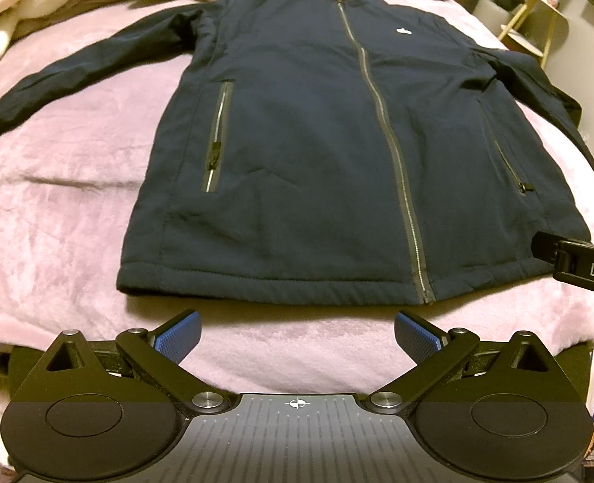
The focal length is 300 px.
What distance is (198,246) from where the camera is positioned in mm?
239

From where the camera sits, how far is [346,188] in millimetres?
281

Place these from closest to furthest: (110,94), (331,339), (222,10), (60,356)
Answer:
(60,356) → (331,339) → (110,94) → (222,10)

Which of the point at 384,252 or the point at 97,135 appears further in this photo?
the point at 97,135

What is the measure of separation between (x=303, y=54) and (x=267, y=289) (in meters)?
0.340

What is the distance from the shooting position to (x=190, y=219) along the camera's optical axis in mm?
248

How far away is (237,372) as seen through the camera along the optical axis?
0.703 ft

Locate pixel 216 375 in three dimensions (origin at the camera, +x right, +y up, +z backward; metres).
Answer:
(-0.062, -0.104, -0.211)

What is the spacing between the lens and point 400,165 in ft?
0.992

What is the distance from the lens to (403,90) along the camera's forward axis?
35.8cm

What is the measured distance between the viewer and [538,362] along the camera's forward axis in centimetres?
6.6

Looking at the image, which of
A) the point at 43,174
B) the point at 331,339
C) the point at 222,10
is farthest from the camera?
the point at 222,10

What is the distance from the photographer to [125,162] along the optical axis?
285mm

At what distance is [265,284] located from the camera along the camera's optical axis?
233mm

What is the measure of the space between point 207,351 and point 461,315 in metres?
0.230

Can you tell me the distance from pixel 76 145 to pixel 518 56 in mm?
804

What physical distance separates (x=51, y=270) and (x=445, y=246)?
0.388 metres

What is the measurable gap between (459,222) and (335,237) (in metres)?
0.134

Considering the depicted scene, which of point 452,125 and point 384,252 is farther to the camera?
point 452,125

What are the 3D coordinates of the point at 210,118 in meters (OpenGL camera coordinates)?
(-0.095, 0.134, -0.299)

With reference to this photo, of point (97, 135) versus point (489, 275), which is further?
point (97, 135)

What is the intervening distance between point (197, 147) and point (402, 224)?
217mm

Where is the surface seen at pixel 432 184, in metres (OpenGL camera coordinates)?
(0.144, 0.060, -0.291)
